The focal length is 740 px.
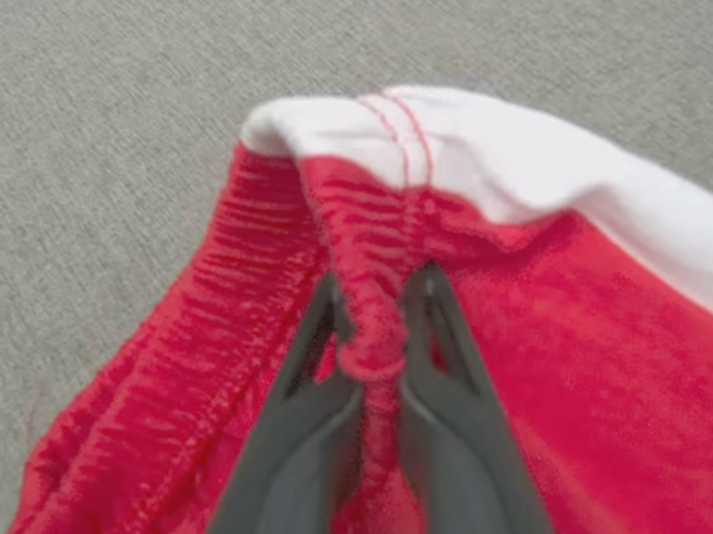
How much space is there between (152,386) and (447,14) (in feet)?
0.536

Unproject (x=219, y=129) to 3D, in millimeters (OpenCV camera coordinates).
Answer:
(-42, -42, 223)

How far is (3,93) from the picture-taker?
0.825 ft

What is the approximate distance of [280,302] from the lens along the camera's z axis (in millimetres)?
120

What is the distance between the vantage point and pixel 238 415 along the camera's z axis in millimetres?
124

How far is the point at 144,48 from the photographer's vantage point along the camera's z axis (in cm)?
24.9

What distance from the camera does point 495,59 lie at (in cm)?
21.9

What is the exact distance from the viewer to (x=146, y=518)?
0.125 meters

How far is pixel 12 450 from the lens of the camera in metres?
0.185

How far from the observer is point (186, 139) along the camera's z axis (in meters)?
0.223

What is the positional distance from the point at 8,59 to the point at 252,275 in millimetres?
194

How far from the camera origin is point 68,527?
123 mm

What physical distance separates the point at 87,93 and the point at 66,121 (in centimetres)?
1.2

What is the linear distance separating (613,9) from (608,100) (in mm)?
40

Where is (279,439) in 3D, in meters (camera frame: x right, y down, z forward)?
(-0.008, 0.017, 0.074)

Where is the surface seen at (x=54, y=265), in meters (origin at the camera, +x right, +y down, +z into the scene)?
(-0.085, -0.001, 0.209)
